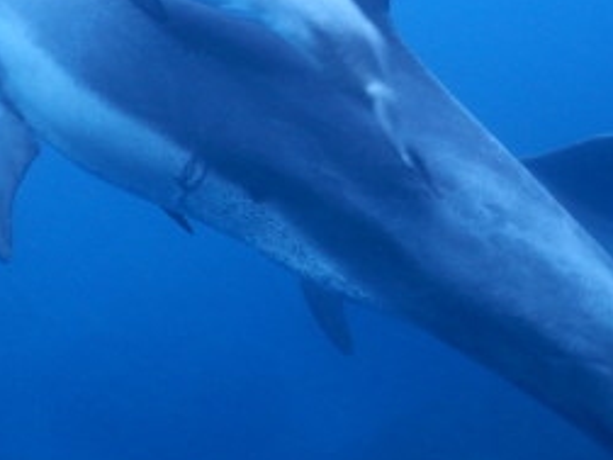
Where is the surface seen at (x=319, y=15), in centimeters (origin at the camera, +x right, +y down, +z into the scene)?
(5, -82, 344)

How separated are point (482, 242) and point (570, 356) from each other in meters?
0.59

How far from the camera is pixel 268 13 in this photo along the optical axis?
11.5 ft

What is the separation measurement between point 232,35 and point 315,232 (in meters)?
1.06

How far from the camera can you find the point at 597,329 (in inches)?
161

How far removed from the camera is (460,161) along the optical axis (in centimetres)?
424

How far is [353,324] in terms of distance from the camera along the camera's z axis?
16.2m

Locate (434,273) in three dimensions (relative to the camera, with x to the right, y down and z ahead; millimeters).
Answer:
(559, 182, 4242)

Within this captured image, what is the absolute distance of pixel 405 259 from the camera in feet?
14.2

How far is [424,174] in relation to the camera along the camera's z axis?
3762 millimetres

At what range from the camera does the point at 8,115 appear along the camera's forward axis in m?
5.50

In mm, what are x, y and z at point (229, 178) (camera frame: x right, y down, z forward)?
(-391, -265, 4585)

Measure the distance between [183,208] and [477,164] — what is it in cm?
161

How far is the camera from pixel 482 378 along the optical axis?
1547 cm

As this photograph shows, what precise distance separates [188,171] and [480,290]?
60.9 inches

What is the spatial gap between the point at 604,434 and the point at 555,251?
797 millimetres

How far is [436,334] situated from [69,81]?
2.34 m

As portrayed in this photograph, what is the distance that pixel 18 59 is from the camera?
5.18 meters
